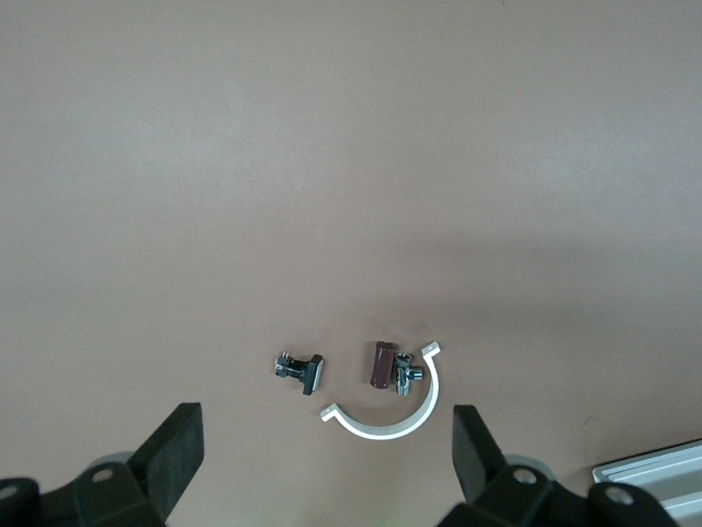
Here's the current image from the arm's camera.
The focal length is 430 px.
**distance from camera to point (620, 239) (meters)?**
Close to 0.592 meters.

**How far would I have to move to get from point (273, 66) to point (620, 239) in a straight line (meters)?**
It comes to 0.528 meters.

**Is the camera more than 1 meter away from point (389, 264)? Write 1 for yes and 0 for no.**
0

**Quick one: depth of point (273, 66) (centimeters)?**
That's 54.5 centimeters.

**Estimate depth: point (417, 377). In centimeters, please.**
Around 60.7 centimeters.

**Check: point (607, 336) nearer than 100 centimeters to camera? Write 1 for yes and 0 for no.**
1

